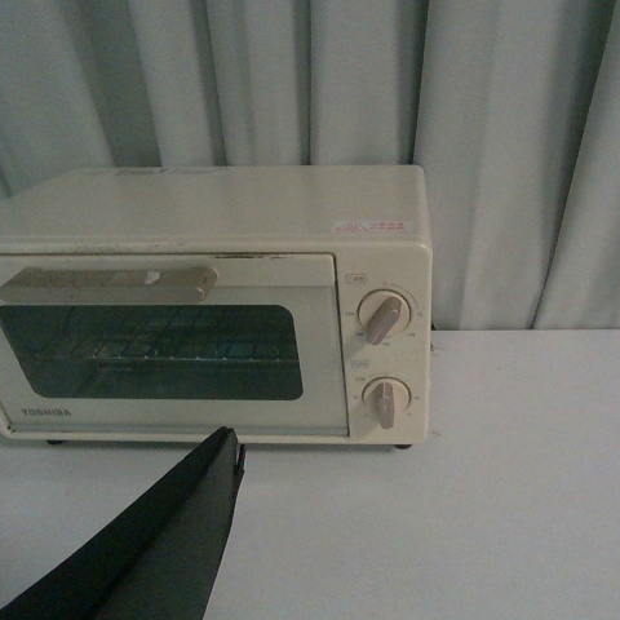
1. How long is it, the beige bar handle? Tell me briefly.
The overall length of the beige bar handle works out to 5.3 in.
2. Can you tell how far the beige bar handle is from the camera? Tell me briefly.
The range from the camera to the beige bar handle is 12.8 in.
